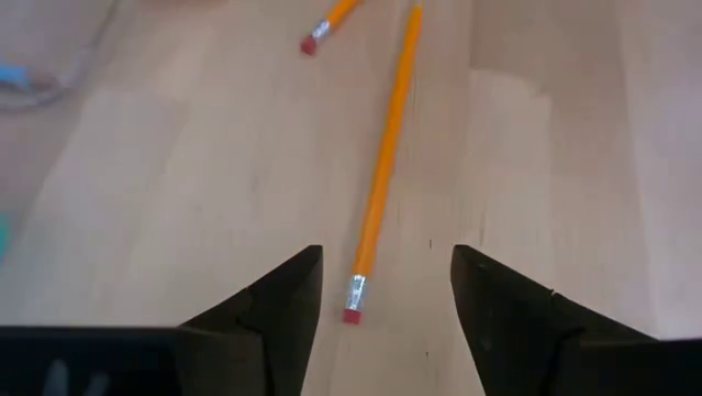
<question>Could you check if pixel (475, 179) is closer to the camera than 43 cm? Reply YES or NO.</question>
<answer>YES</answer>
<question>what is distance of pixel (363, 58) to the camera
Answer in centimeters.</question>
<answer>About 19.7 cm.</answer>
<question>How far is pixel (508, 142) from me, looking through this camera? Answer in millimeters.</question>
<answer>It's 186 mm away.</answer>
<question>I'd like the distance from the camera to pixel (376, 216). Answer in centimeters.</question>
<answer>Roughly 16.3 cm from the viewpoint.</answer>
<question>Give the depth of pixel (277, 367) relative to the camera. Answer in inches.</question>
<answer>Roughly 2.5 in from the viewpoint.</answer>
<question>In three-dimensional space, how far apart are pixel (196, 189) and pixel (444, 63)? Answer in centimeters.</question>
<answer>Somewhere around 14.8 cm.</answer>
